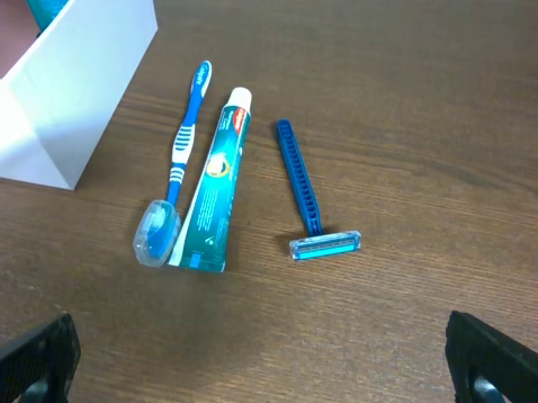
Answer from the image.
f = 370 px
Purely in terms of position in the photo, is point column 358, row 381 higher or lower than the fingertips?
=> Lower
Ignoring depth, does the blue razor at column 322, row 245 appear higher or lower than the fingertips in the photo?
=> Higher
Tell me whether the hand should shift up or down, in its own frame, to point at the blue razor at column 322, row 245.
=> Down
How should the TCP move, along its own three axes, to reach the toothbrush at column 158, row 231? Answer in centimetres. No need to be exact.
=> Left 6 cm / down 3 cm / forward 11 cm
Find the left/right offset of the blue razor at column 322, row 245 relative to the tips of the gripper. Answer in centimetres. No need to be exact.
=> Right 4 cm
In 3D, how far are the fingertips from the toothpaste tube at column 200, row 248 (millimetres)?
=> Approximately 129 mm
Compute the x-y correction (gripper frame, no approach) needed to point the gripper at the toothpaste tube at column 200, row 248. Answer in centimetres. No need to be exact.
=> Left 3 cm / down 5 cm
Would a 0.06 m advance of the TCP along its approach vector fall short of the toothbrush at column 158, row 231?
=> Yes
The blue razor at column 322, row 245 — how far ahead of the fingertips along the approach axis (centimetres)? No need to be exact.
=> Approximately 12 cm
